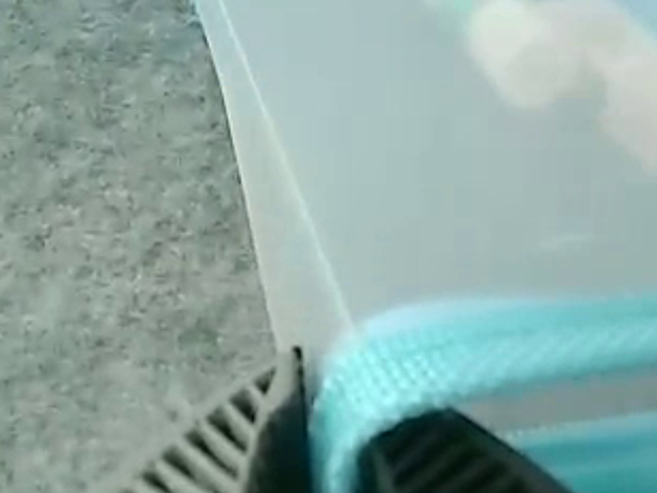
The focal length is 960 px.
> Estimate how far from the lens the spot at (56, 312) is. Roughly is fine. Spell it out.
two hundred thirty-one millimetres
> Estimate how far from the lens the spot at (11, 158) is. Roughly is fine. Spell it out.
two hundred sixty-one millimetres
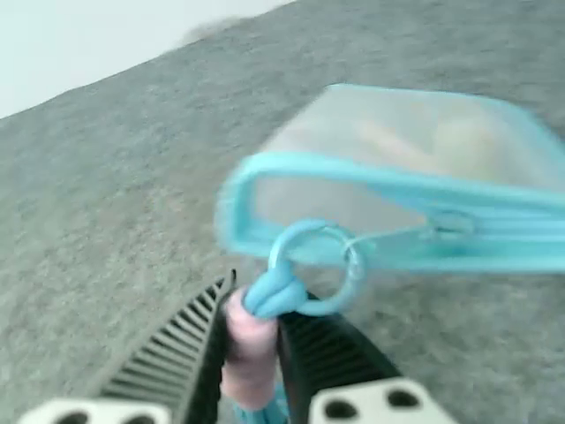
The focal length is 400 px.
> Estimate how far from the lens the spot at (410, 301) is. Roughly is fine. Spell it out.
two hundred five millimetres
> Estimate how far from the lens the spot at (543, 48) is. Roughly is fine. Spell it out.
two hundred ninety-four millimetres
